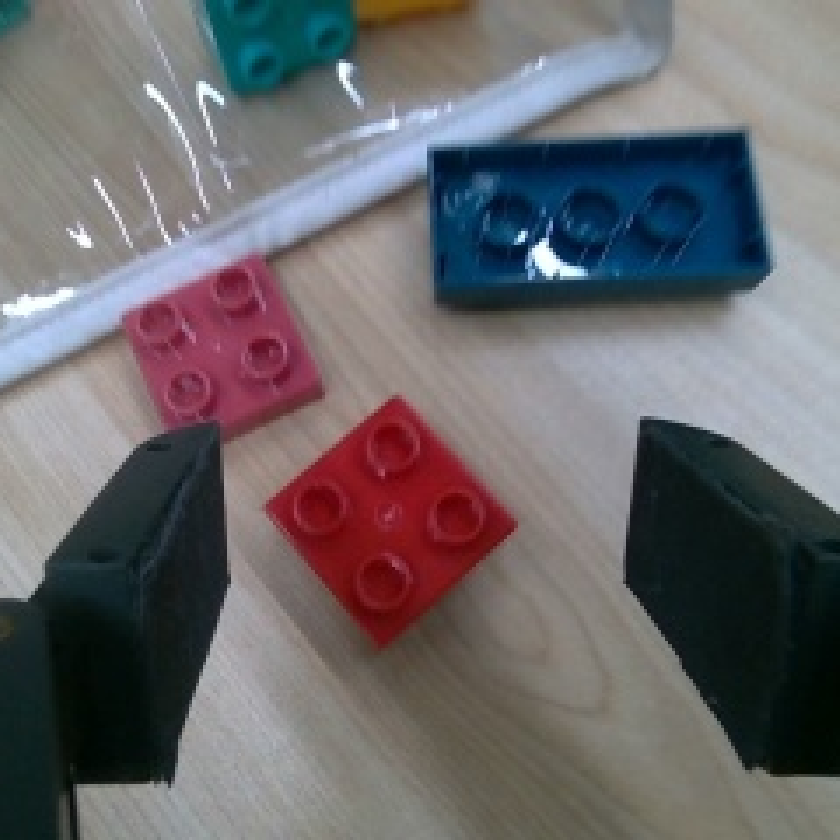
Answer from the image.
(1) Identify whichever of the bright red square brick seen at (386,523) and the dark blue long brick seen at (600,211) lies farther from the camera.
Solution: The dark blue long brick, it's more distant.
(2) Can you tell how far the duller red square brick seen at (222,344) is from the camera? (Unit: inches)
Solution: It's roughly 5.9 in from the lens.
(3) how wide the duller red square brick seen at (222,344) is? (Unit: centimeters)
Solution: Maybe 3.1 cm.
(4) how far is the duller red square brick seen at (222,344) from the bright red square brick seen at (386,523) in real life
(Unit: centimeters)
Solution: It comes to 4.9 cm.
